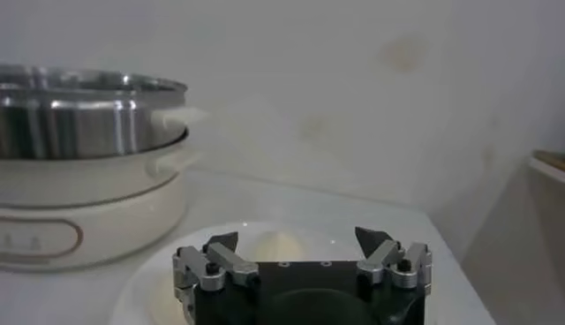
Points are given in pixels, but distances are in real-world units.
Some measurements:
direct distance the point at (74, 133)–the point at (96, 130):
0.02 m.
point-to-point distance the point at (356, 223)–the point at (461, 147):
0.26 m.
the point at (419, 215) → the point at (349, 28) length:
0.41 m.
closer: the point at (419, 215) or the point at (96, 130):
The point at (96, 130).
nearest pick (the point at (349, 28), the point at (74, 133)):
The point at (74, 133).
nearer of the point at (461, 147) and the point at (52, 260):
The point at (52, 260).
